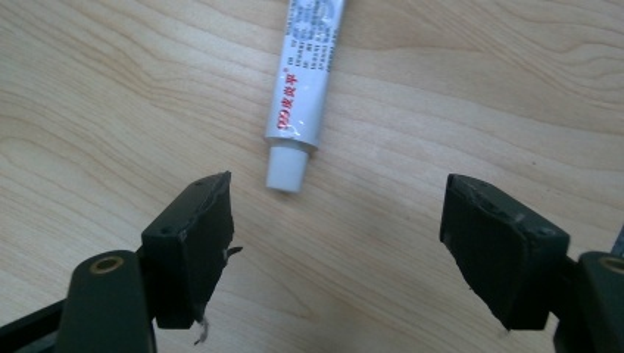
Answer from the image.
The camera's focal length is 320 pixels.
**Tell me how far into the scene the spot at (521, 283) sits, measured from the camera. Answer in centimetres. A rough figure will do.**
Approximately 7 centimetres.

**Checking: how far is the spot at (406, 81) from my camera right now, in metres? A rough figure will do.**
Roughly 0.14 metres.

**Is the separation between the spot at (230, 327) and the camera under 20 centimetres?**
yes

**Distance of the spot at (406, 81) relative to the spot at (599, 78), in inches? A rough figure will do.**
Straight line: 3 inches.

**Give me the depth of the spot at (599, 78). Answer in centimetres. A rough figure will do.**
14 centimetres or so.

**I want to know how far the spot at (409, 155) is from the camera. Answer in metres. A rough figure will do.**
It's roughly 0.14 metres from the lens.

